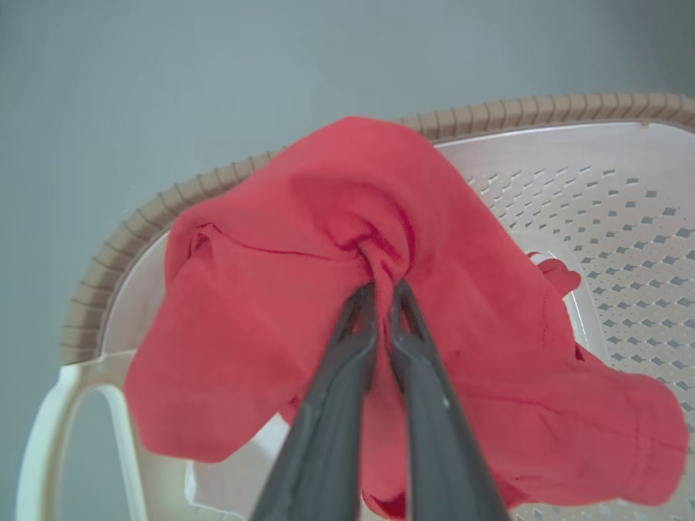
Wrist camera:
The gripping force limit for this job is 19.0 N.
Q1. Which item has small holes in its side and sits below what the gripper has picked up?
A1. A white basket with a beige rim is below the red cloth.

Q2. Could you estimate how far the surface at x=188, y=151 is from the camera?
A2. 0.333 metres.

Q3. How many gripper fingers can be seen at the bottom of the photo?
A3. Two fingers

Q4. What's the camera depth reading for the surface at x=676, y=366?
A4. 0.183 metres, roughly.

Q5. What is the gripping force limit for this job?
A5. The gripping force limit is 19.0 N.

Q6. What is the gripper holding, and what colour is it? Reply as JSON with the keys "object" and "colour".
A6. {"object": "cloth", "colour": "red"}

